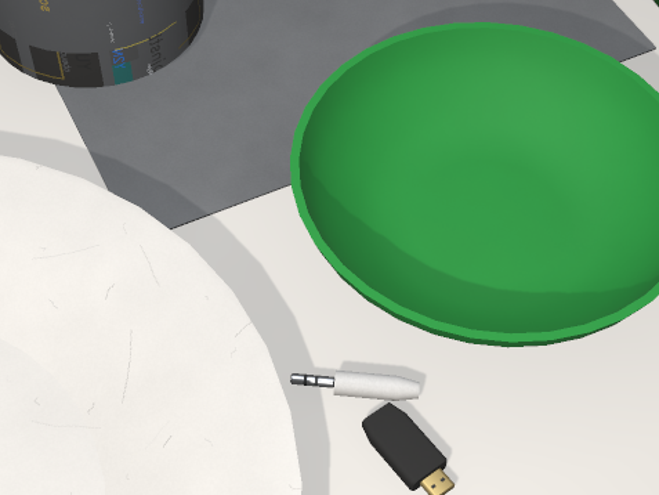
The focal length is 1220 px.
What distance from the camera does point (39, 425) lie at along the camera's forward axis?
376 millimetres

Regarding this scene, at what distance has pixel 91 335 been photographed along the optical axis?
390 millimetres

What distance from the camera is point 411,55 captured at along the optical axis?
44.1cm

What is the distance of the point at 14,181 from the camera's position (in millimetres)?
414

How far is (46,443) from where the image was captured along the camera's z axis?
1.223 ft

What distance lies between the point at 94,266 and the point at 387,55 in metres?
0.128

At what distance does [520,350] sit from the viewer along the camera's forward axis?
39.9 centimetres

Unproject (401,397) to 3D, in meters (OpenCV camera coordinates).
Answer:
(0.023, 0.047, 0.383)

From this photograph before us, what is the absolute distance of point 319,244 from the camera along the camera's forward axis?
38.1 centimetres

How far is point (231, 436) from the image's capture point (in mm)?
361

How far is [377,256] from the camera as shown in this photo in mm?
411

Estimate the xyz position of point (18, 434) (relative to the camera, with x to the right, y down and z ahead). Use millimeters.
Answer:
(-94, 57, 374)

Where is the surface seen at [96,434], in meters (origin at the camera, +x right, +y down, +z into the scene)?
(-0.071, 0.057, 0.374)
